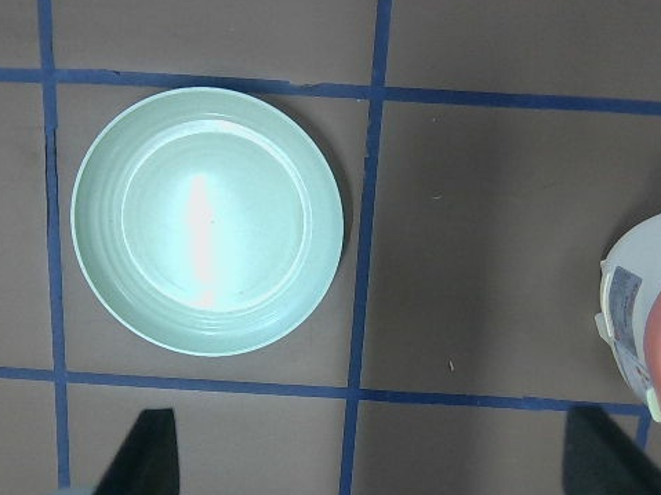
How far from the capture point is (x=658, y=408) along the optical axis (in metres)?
0.377

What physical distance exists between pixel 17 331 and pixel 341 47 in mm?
336

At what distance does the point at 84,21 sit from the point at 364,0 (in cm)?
20.6

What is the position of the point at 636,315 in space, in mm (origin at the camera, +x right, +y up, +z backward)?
(191, -42, -400)

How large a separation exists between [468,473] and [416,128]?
0.920 ft

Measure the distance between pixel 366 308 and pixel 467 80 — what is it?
187mm

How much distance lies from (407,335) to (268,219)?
0.142m

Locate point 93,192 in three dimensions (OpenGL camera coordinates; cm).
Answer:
(-17.9, 4.1, -47.8)

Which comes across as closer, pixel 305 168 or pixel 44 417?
pixel 305 168

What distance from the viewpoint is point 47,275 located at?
49.6 cm

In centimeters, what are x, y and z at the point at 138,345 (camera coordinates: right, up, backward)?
(-15.3, -7.8, -50.4)

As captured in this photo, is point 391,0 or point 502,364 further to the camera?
point 502,364

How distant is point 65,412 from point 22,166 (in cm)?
20.0

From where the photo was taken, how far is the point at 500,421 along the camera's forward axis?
1.681ft

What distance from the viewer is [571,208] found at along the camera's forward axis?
48.7 cm

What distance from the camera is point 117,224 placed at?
1.593 ft

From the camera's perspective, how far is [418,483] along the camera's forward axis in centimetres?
52.0

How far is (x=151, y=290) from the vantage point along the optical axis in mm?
494

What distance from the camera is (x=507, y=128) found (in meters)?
0.480

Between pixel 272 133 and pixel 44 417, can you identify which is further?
pixel 44 417

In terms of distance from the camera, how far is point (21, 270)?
496mm
